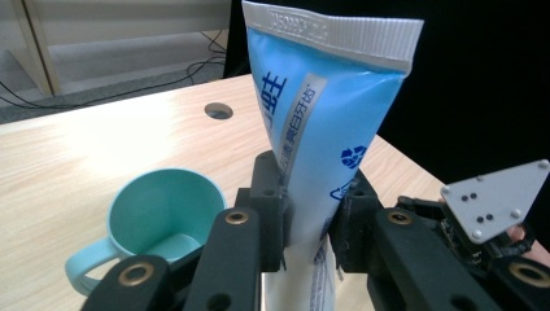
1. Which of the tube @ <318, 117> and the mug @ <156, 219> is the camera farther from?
the mug
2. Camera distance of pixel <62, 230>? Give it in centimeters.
28.2 centimeters
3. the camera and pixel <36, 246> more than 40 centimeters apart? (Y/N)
N
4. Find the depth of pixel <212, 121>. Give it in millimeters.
467 millimeters
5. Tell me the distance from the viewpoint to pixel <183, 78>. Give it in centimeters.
170.5 centimeters
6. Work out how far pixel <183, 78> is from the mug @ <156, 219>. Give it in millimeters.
1592 millimeters
